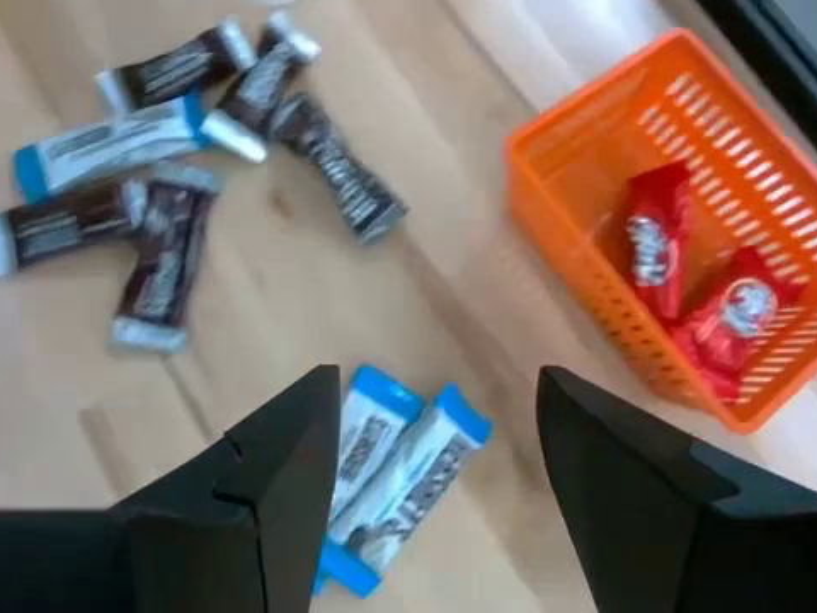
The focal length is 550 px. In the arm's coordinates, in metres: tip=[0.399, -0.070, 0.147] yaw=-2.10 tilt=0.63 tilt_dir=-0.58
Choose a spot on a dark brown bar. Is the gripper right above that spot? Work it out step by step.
Dark brown bar: at (91, 215)
Going straight down, the gripper lands at: (414, 432)
Offset right in the image ≈ -0.150 m
Offset up in the image ≈ 0.098 m
Image right, in the arm's axes = (cos(yaw), sin(yaw)) = (cos(-2.10), sin(-2.10)) = (-0.505, -0.863)
Image up, in the arm's axes = (-sin(yaw), cos(yaw)) = (0.863, -0.505)
Move = offset right × image right + offset up × image up = -0.150 × (-0.505, -0.863) + 0.098 × (0.863, -0.505) = (0.160, 0.080) m
Goal = tip + move = (0.399, -0.070) + (0.160, 0.080) = (0.559, 0.010) m
Length of the move = √(0.160² + 0.080²) = 0.179 m
Lined up (within 0.02 m)? 0.179 ≥ 0.02, so no
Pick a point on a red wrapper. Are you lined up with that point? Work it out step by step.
Red wrapper: at (659, 186)
Going straight down, the gripper lands at: (414, 432)
Offset right in the image ≈ 0.119 m
Offset up in the image ≈ 0.115 m
Image right, in the arm's axes = (cos(yaw), sin(yaw)) = (cos(-2.10), sin(-2.10)) = (-0.505, -0.863)
Image up, in the arm's axes = (-sin(yaw), cos(yaw)) = (0.863, -0.505)
Move = offset right × image right + offset up × image up = 0.119 × (-0.505, -0.863) + 0.115 × (0.863, -0.505) = (0.039, -0.161) m
Goal = tip + move = (0.399, -0.070) + (0.039, -0.161) = (0.438, -0.231) m
Length of the move = √(0.039² + (-0.161)²) = 0.166 m
Lined up (within 0.02 m)? 0.166 ≥ 0.02, so no
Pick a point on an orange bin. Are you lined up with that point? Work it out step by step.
Orange bin: at (666, 111)
Going straight down, the gripper lands at: (414, 432)
Offset right in the image ≈ 0.130 m
Offset up in the image ≈ 0.160 m
Image right, in the arm's axes = (cos(yaw), sin(yaw)) = (cos(-2.10), sin(-2.10)) = (-0.505, -0.863)
Image up, in the arm's axes = (-sin(yaw), cos(yaw)) = (0.863, -0.505)
Move = offset right × image right + offset up × image up = 0.130 × (-0.505, -0.863) + 0.160 × (0.863, -0.505) = (0.072, -0.193) m
Goal = tip + move = (0.399, -0.070) + (0.072, -0.193) = (0.471, -0.263) m
Length of the move = √(0.072² + (-0.193)²) = 0.206 m
Lined up (within 0.02 m)? 0.206 ≥ 0.02, so no
